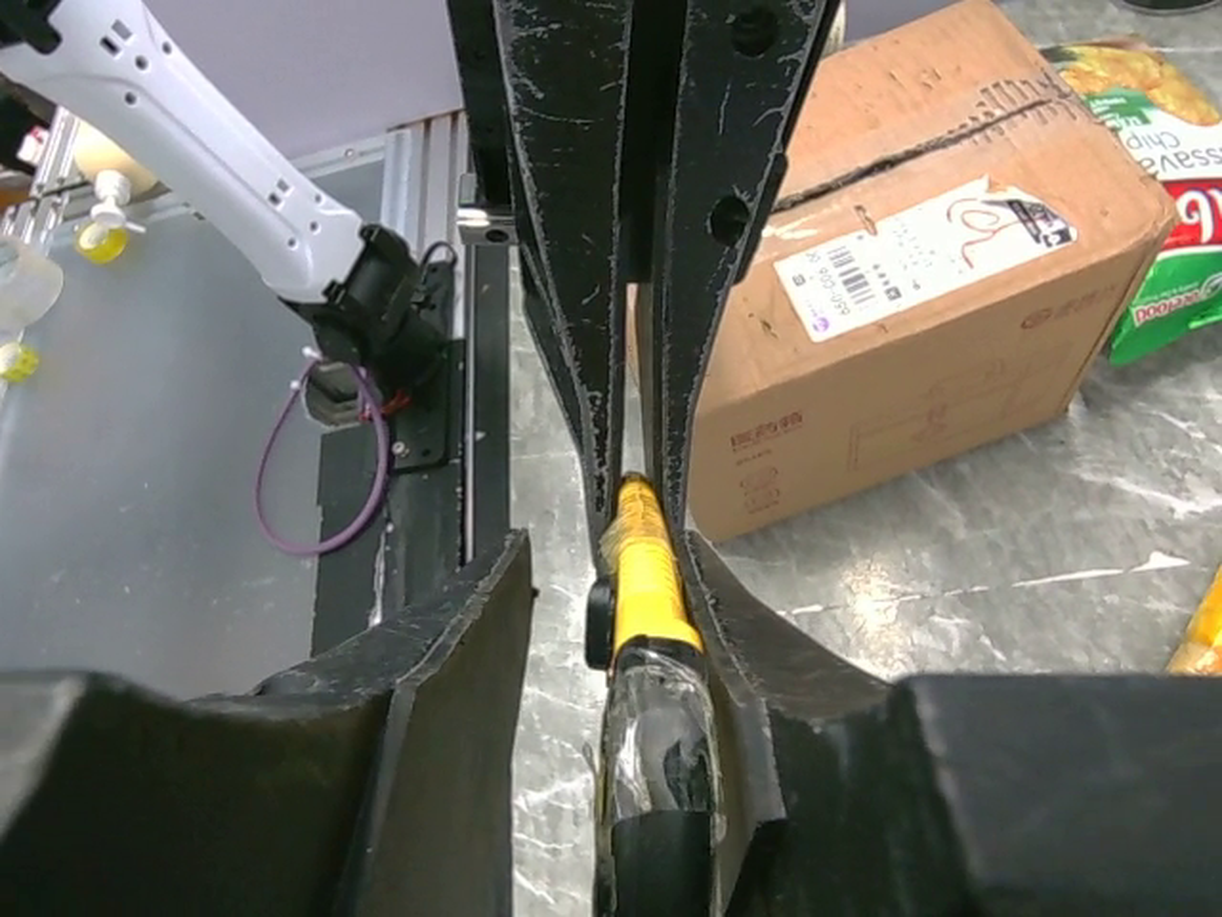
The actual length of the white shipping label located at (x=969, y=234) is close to 0.126m.
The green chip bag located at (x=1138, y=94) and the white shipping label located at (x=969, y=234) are 0.243m apart.
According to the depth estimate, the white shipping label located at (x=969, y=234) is 0.353m from the camera.
